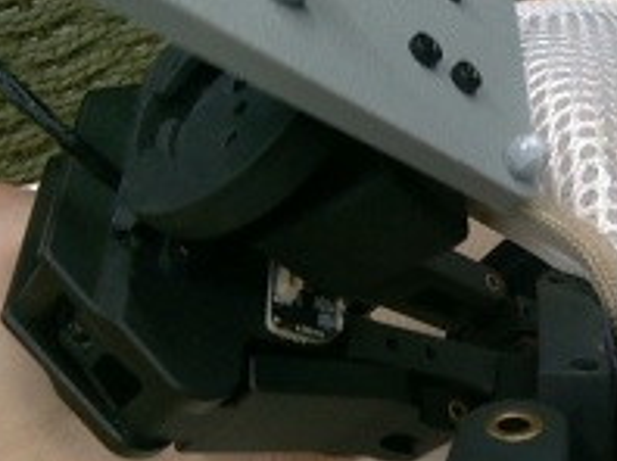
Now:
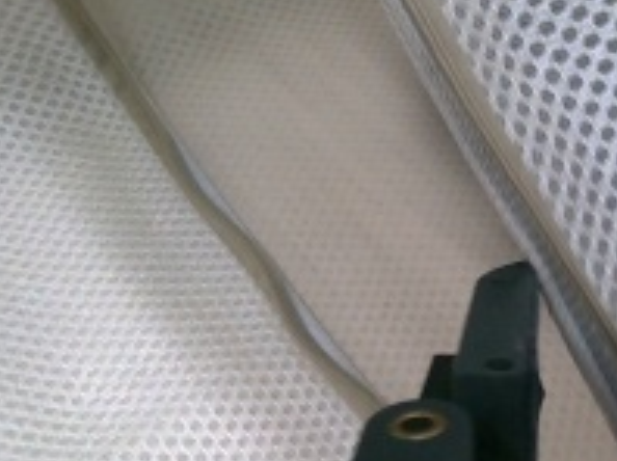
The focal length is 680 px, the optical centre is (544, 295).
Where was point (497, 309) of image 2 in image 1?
on the gripper
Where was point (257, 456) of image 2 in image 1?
out of view
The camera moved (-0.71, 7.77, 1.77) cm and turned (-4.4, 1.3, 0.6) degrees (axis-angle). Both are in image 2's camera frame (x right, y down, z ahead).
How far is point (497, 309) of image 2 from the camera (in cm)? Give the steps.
Same point in image 1: it moves with the camera, so can't triangulate
Depth ≈ 9.2 cm
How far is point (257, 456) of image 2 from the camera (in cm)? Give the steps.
Same point in image 1: out of view, so can't triangulate
Depth ≈ 16.9 cm
